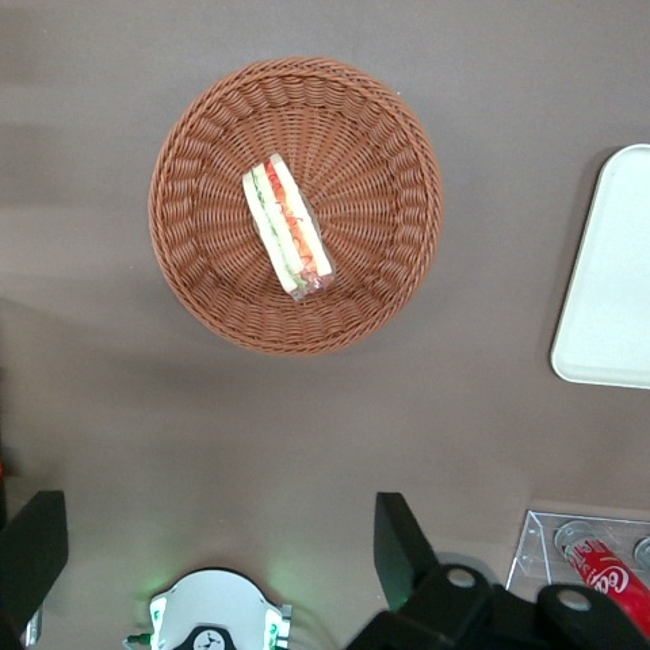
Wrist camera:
<question>Of the two sideways gaps around the round reddish-brown basket located at (205, 270), is the gap to the left border the larger one?</question>
<answer>no</answer>
<question>Does the part of the cream tray located at (639, 270) lie within pixel columns width / 2 to width?</question>
<answer>yes</answer>
<question>Would nudging the camera rightward bring the round reddish-brown basket located at (205, 270) closer to the middle of the view?</question>
<answer>no</answer>
